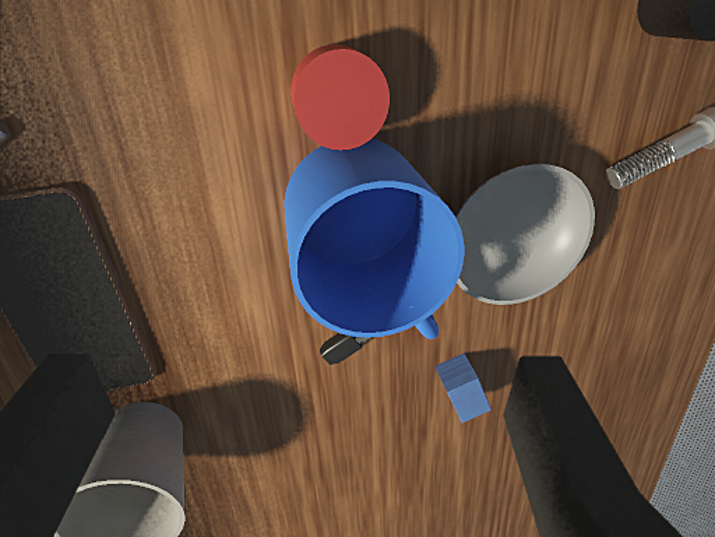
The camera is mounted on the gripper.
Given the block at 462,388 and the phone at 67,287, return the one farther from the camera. block
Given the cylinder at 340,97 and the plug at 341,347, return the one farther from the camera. plug
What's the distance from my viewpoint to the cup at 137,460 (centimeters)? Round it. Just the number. 30
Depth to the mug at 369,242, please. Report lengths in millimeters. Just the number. 312
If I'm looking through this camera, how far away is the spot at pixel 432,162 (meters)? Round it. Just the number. 0.30
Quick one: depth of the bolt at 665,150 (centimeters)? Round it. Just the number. 30
